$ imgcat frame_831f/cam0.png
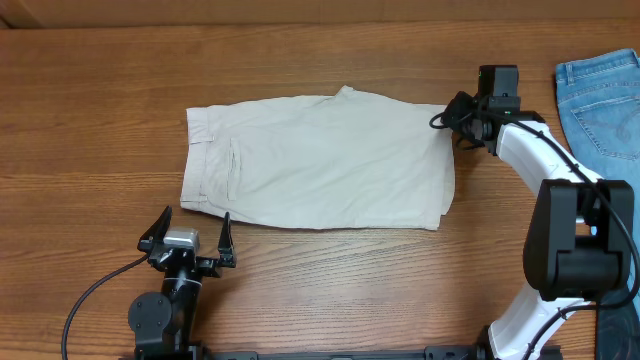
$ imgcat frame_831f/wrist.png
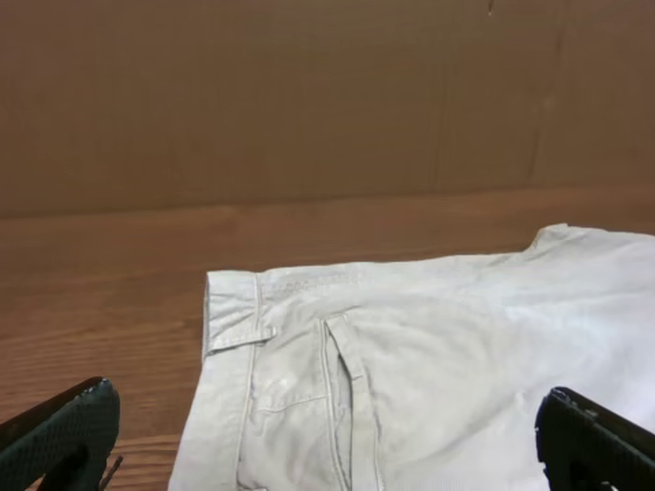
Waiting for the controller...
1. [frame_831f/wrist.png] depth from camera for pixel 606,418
7.5 centimetres
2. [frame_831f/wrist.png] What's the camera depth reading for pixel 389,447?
26.3 centimetres
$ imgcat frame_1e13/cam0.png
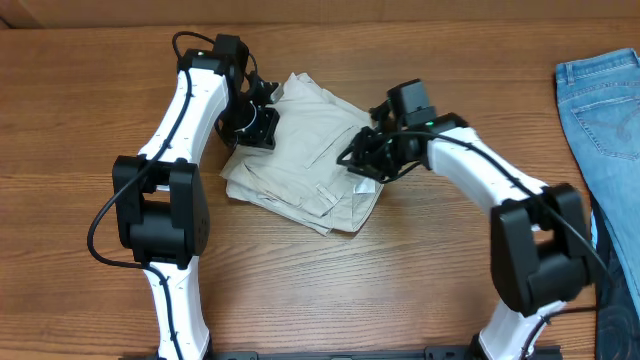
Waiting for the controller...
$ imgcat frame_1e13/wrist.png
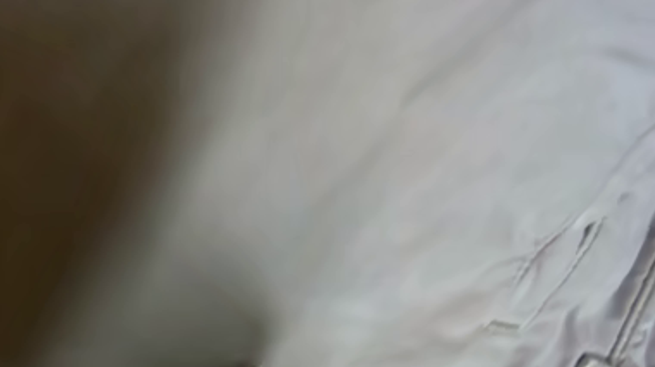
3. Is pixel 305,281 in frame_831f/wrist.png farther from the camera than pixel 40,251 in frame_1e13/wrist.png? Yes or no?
yes
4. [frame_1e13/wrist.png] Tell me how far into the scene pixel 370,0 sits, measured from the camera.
11.7 centimetres
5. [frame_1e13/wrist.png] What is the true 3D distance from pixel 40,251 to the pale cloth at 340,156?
6.1 centimetres
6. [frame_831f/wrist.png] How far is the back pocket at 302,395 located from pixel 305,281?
12.3 centimetres
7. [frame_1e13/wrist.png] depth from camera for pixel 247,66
10.6 centimetres
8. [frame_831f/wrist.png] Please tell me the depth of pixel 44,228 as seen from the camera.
57.2 centimetres
